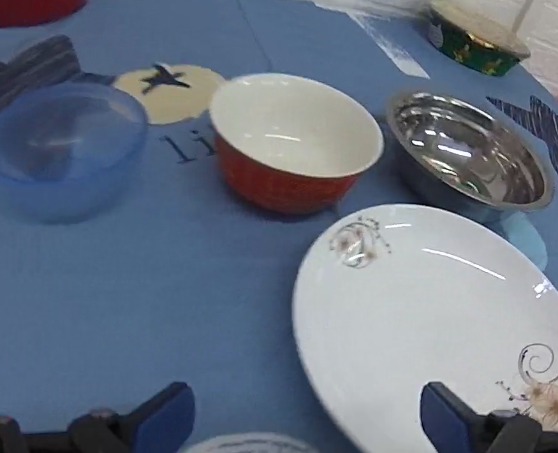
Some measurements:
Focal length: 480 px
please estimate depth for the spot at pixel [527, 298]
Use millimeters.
269 millimeters
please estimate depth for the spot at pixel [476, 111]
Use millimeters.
384 millimeters
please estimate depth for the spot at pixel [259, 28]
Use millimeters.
511 millimeters
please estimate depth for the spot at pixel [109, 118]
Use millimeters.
292 millimeters
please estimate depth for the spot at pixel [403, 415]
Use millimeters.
217 millimeters
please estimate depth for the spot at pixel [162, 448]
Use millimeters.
112 millimeters
